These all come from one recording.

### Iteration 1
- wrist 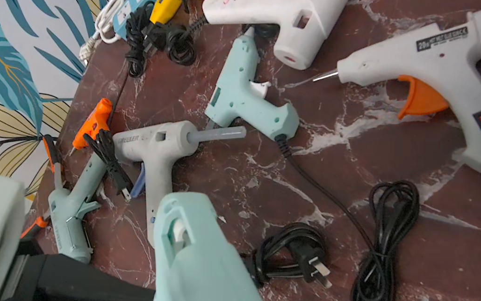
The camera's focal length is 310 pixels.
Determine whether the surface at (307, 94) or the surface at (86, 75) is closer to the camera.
surface at (307, 94)

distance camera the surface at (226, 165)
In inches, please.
14.3


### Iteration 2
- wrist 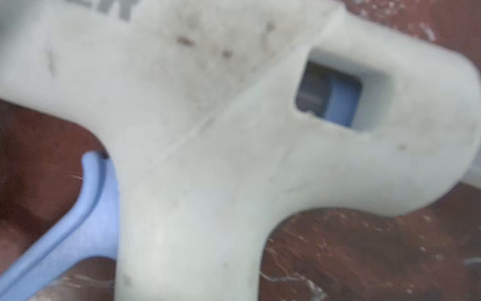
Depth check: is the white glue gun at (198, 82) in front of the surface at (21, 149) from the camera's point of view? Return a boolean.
True

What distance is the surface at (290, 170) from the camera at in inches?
2.7

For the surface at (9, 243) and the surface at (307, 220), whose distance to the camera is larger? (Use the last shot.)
surface at (307, 220)


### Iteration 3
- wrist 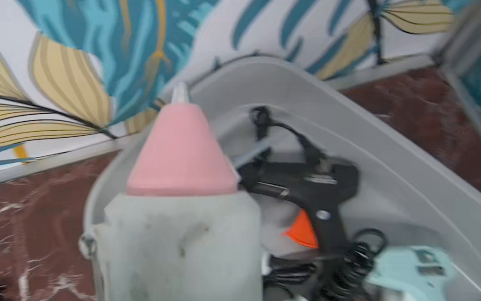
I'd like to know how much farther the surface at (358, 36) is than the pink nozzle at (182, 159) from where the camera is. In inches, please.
15.9

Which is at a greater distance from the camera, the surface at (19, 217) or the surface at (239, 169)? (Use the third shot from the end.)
surface at (239, 169)

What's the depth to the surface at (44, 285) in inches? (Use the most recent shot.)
15.3

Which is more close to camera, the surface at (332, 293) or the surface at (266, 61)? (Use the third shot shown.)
surface at (332, 293)

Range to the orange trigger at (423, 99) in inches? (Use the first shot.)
10.6

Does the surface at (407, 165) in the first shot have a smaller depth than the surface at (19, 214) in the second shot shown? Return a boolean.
False

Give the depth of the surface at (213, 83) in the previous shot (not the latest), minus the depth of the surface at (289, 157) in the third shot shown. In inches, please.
-15.6

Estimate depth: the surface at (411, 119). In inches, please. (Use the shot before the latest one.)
2.9

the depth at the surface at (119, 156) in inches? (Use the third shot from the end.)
16.5

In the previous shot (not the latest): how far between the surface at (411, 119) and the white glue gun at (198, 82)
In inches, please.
1.8

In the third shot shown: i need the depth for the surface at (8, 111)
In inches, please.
15.0

